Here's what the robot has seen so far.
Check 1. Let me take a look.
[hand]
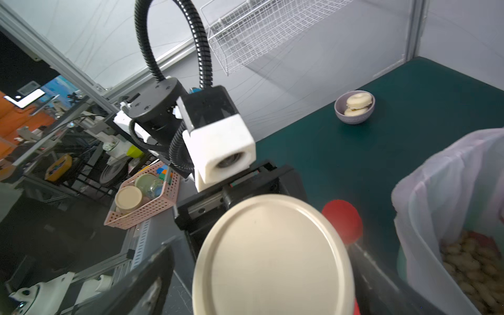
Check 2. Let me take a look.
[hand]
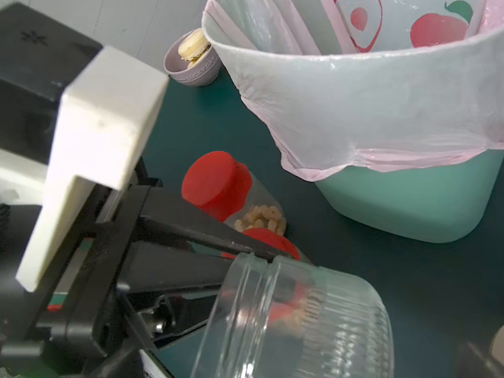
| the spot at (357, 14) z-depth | 12.1 inches |
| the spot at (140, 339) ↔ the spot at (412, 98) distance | 6.5 inches |
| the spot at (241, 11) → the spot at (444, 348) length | 13.0 inches |
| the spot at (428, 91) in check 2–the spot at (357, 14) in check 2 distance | 8.4 inches |
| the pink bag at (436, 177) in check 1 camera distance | 7.6 inches |
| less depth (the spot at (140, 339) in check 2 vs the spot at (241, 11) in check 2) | the spot at (140, 339) in check 2 |
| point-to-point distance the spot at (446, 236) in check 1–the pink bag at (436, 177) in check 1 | 5.3 inches |
